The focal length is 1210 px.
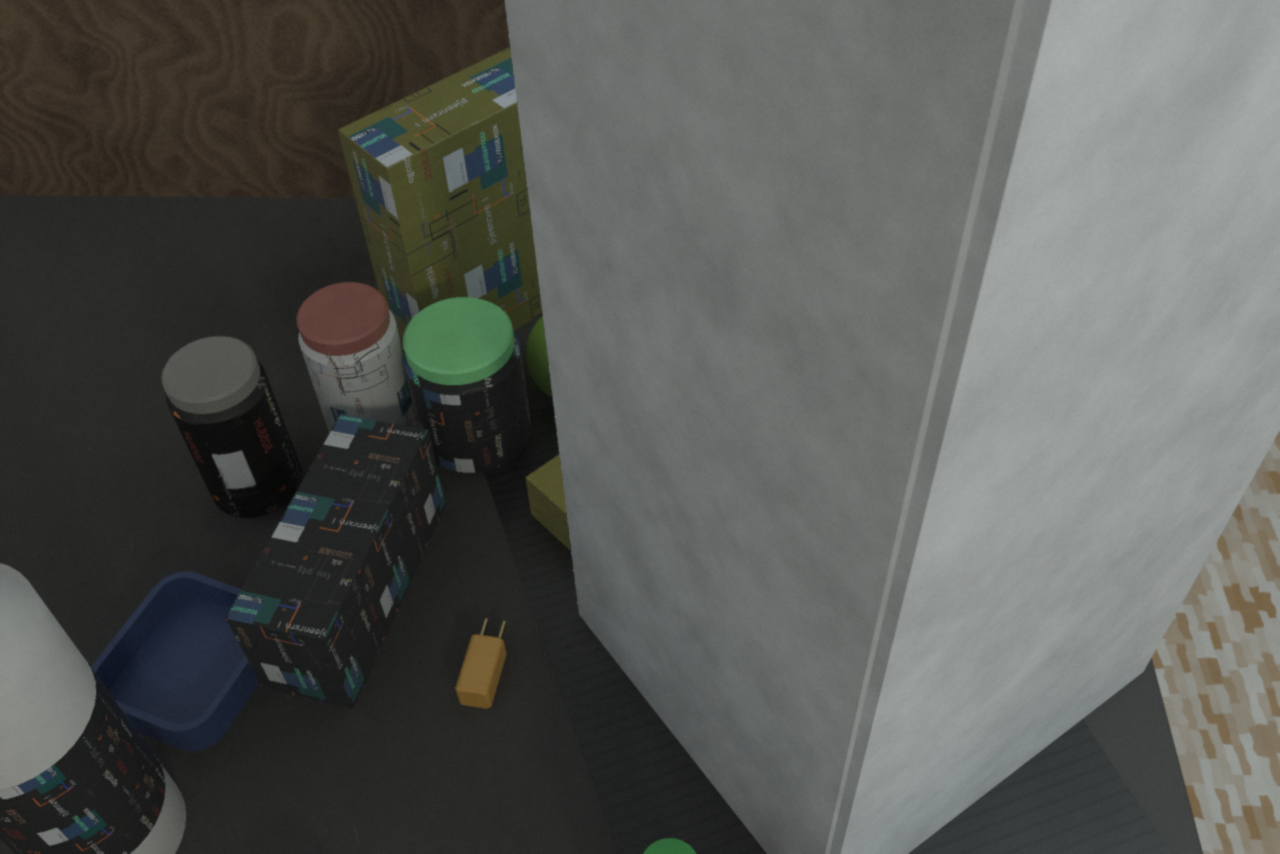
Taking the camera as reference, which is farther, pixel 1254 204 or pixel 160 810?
pixel 160 810

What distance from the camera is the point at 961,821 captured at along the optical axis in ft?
2.43

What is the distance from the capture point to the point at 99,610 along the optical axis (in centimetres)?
86.2

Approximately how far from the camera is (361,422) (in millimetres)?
855

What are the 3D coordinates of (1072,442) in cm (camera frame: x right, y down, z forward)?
(16.2, 0.6, 45.3)

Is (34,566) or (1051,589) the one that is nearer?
(1051,589)

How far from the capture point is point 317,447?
0.96 m

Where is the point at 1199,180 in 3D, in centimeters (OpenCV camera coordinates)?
(17.3, -7.6, 37.4)

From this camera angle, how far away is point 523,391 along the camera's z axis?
2.990 ft

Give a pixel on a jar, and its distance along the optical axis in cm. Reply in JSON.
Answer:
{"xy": [355, 355], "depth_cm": 85.0}

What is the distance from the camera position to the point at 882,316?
0.37m

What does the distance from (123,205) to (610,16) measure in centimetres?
88.8

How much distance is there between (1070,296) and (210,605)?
0.68m

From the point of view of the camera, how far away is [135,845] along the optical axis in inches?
27.66

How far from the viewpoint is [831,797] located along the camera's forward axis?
1.961ft

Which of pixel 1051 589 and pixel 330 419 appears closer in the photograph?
pixel 1051 589

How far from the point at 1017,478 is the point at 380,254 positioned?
2.051ft

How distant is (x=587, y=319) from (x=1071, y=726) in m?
0.44
